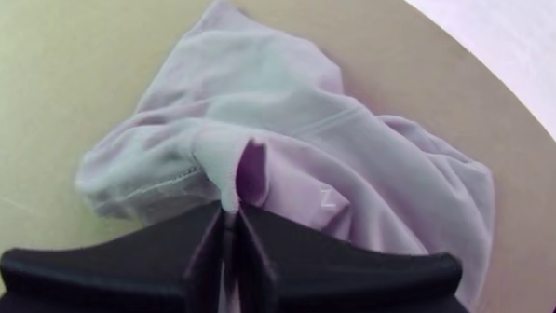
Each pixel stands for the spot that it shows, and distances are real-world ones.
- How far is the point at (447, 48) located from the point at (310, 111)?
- 18.4 centimeters
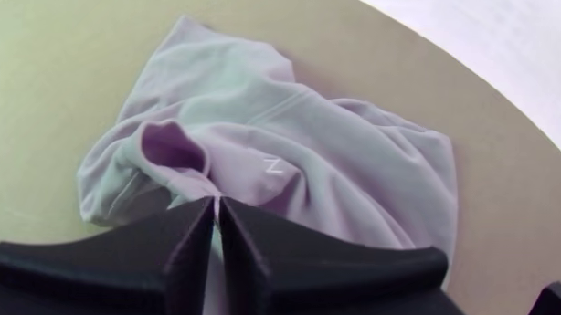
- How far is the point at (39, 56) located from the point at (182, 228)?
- 34.8 centimeters
